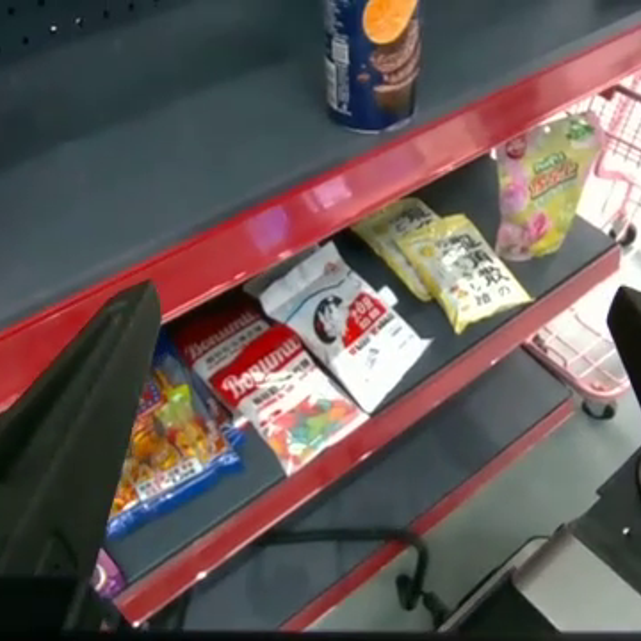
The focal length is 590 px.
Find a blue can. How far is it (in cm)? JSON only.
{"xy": [358, 104], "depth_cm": 40.3}
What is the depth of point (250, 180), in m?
0.38
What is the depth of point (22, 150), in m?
0.42
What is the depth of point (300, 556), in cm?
101.6
